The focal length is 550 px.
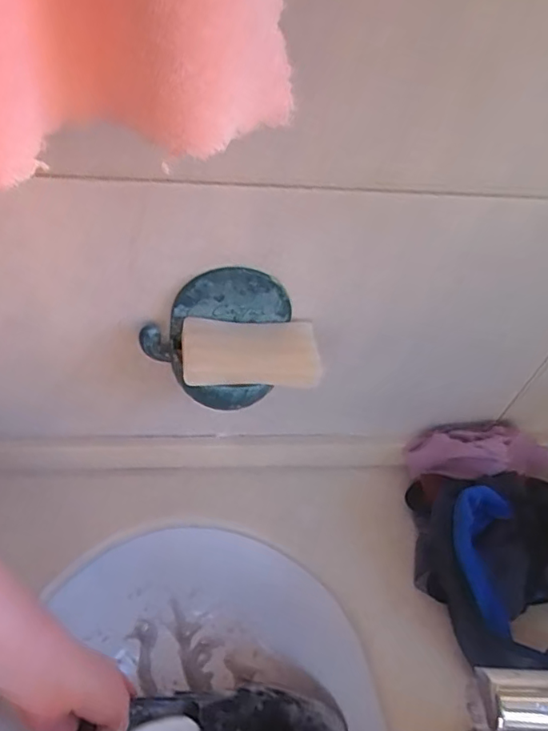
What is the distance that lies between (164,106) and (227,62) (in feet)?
0.09

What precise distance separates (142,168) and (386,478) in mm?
404

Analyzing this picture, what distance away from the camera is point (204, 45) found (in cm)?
18.6

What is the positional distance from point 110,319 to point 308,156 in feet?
0.61

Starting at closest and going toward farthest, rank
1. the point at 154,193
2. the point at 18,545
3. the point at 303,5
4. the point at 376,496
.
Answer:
the point at 303,5 < the point at 154,193 < the point at 18,545 < the point at 376,496

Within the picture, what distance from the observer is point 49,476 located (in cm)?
53.0

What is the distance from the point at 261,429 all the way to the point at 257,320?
151mm

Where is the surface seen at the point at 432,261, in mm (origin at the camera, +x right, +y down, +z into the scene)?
(113, -75, 420)

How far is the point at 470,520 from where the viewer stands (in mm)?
479

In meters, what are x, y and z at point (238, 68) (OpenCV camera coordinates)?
(-0.014, -0.104, 0.199)

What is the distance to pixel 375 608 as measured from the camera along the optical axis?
0.50m

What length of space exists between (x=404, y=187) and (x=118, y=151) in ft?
0.59

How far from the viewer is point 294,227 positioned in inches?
15.14

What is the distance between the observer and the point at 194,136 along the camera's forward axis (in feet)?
0.67

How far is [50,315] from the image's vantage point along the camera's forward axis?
1.324 ft

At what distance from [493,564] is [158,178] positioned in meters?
0.40

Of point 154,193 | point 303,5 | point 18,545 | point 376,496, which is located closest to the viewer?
point 303,5

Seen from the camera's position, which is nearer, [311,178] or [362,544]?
[311,178]

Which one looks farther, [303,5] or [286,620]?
[286,620]

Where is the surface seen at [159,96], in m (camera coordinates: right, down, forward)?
(-0.042, -0.095, 0.198)

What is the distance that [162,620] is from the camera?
573mm

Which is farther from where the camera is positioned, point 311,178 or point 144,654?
point 144,654

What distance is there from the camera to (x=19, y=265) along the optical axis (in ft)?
1.22
